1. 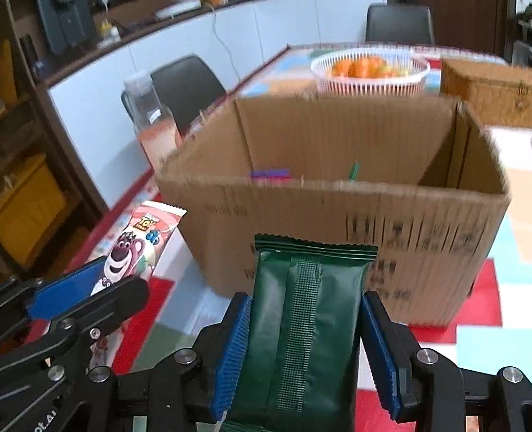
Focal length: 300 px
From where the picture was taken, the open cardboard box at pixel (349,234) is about 172 millimetres away.
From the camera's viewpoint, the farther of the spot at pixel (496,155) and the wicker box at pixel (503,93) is the wicker box at pixel (503,93).
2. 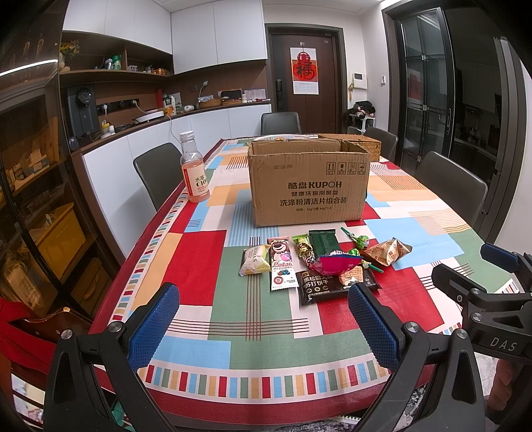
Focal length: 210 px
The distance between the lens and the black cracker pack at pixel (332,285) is 265 millimetres.
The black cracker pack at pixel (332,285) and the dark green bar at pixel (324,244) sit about 93 millimetres from each other.
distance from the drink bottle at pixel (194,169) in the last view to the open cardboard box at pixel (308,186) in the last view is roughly 300 millimetres
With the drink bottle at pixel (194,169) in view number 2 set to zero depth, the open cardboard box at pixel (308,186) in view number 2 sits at -130 millimetres.
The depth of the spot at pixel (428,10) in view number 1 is 1195 millimetres.
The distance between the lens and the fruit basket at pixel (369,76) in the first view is 502 millimetres.
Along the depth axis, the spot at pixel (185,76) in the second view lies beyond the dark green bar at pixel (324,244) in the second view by 1455 millimetres.
